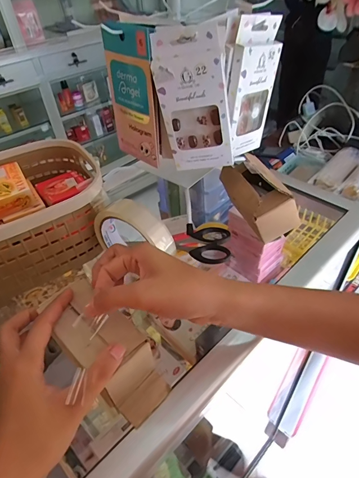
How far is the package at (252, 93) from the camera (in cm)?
36.8
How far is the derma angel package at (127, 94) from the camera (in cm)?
36.2
